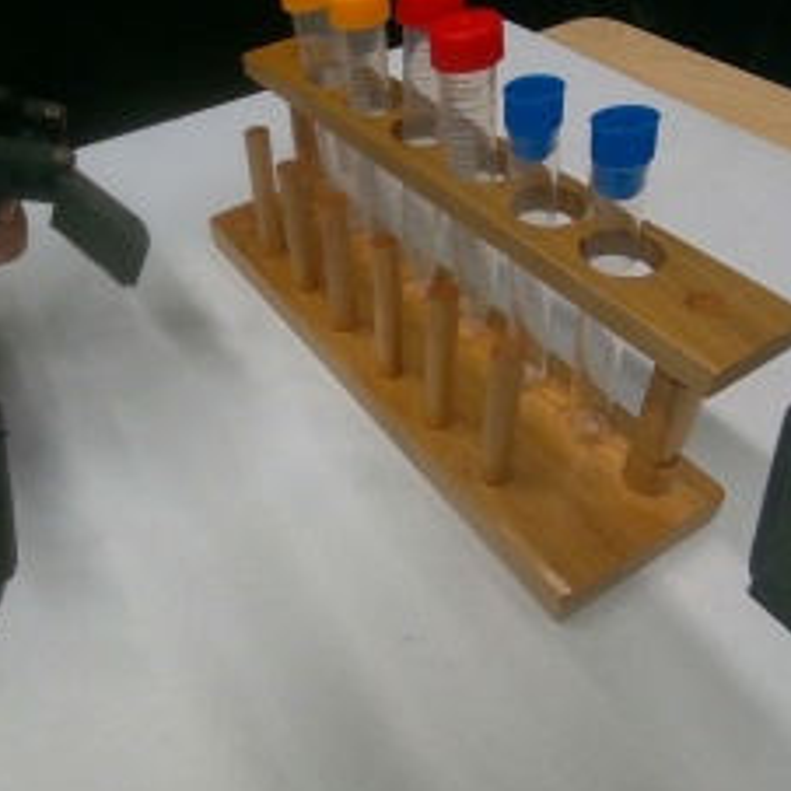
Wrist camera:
Input: Which side of the orange cap at (358, 8) is the blue cap at (533, 92) on, right or left?
Output: Right.
Input: If the blue-capped test tube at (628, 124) must end up exactly halfway across the photo, which way does it travel, right or left?
Output: Left.
Input: In the camera image, which way does the gripper travel when it goes straight from the red cap at (467, 33) over to the blue-capped test tube: left or right?
Output: Right.
Input: Pushing the orange cap at (358, 8) away from the blue cap at (533, 92): right or left, camera view?
Output: Left.
Input: To get the wooden rack at (579, 505) more centred, should the arm rotate the camera a bit left?
Output: No.
